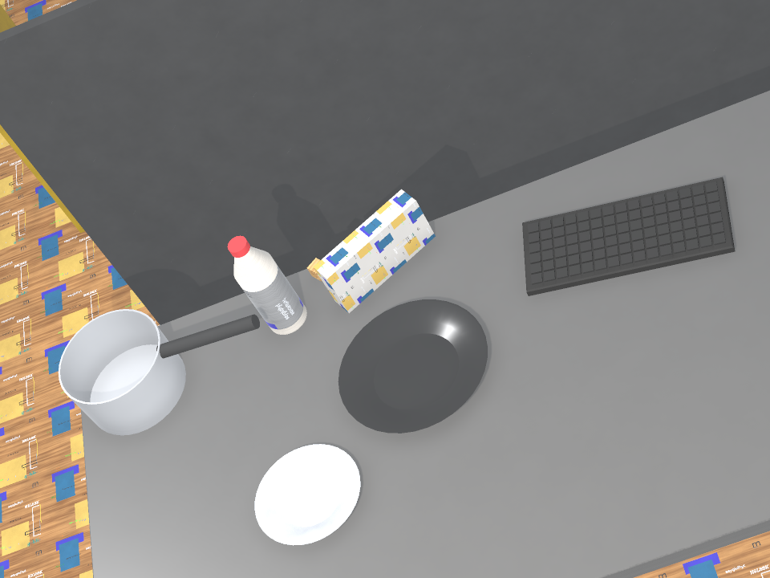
1. In this picture, how far from the camera is the plate at 307,494 (metres)?
2.43 meters.
2. What distance separates the pot at 125,362 from the surface at 480,23 (metres)?
0.80 meters.
3. Checking: how far is the box at 374,250 from the bottle at 266,287 (metres)?
0.17 meters.
4. Could you work out the distance between the plate at 307,494 and the surface at 368,286 (metres)?
0.35 meters.
